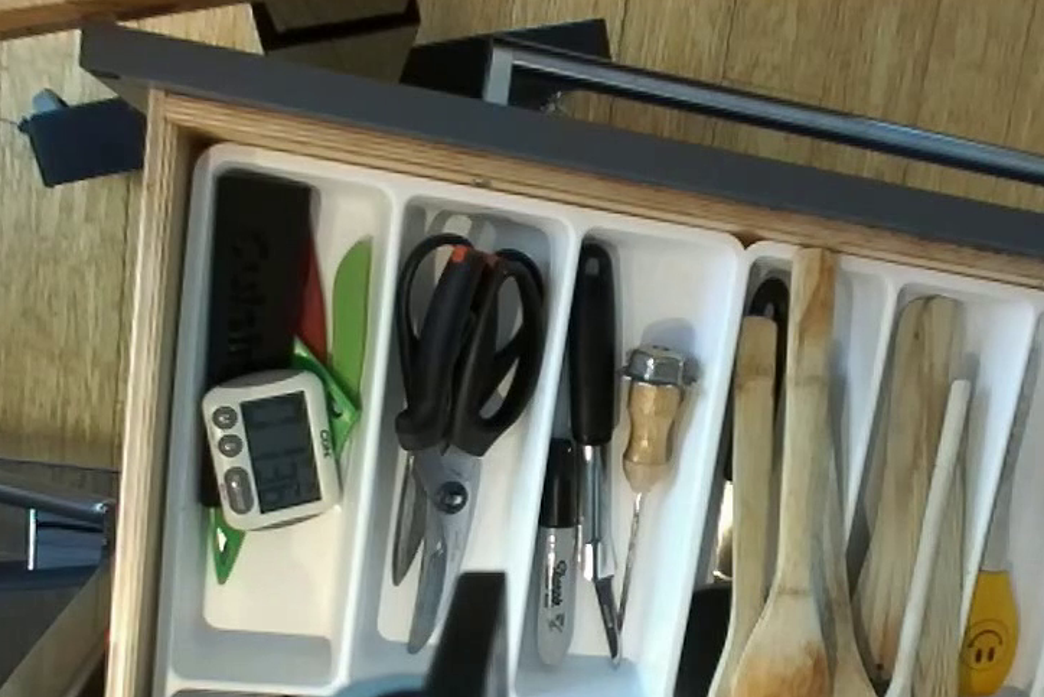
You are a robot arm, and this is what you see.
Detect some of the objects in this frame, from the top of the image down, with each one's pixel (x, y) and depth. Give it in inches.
green knife: [349, 328], 22.6 in
wooden spoon: [927, 331], 24.8 in
black handled scissors: [465, 388], 22.2 in
white digital timer: [270, 443], 22.1 in
black marker: [557, 547], 24.3 in

